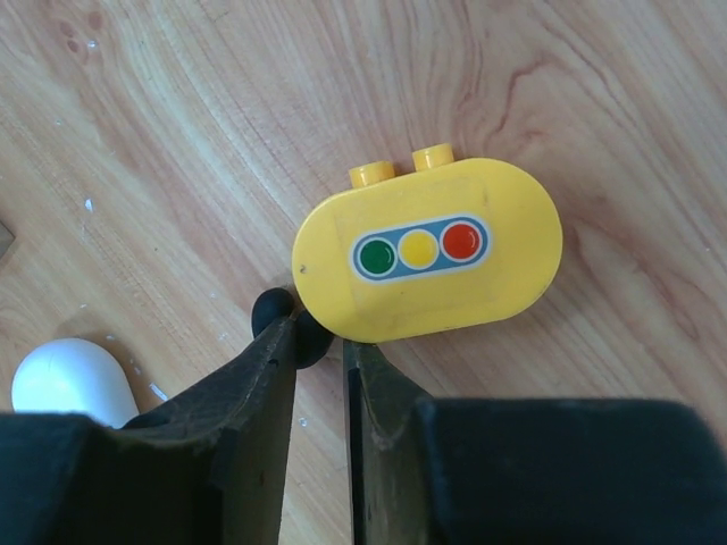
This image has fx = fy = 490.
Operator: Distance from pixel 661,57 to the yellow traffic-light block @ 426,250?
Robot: 80mm
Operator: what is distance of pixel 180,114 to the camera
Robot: 149mm
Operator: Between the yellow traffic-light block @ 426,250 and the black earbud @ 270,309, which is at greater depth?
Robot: the black earbud
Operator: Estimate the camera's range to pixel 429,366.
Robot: 154mm
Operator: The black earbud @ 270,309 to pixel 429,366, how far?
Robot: 53mm
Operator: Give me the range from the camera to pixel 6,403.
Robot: 185mm
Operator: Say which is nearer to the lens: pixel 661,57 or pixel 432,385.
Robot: pixel 661,57
